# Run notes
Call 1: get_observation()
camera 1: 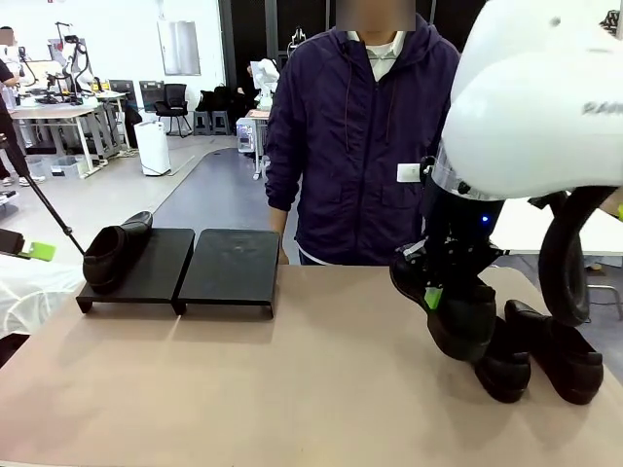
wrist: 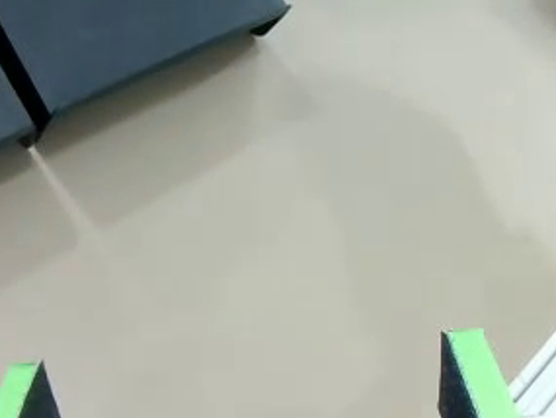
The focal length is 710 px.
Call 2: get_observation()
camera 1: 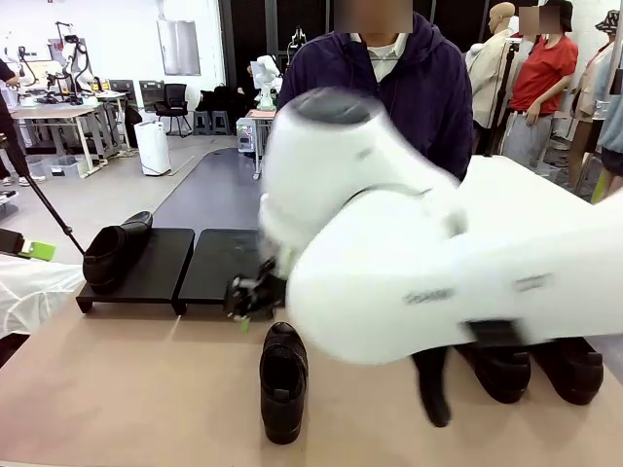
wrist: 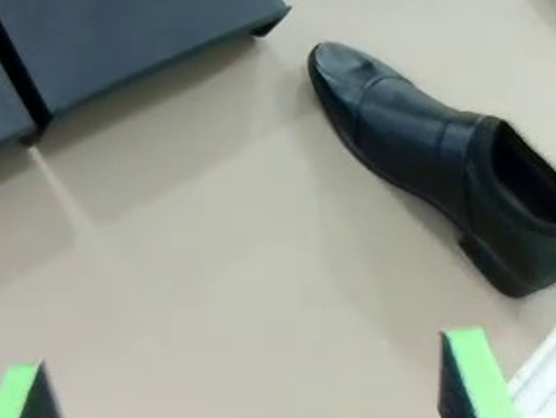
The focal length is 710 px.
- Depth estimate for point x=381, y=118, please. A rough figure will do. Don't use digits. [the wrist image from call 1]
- Sixty centimetres.
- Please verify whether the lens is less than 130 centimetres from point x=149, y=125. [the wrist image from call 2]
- Yep.
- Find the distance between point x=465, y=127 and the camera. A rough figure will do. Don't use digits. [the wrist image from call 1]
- Sixty-two centimetres.
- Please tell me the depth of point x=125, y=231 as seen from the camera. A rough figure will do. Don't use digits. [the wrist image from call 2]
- Forty-nine centimetres.
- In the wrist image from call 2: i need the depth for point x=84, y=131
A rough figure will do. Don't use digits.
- Fifty-one centimetres.
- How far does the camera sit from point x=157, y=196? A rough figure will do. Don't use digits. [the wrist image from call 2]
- Fifty-one centimetres.
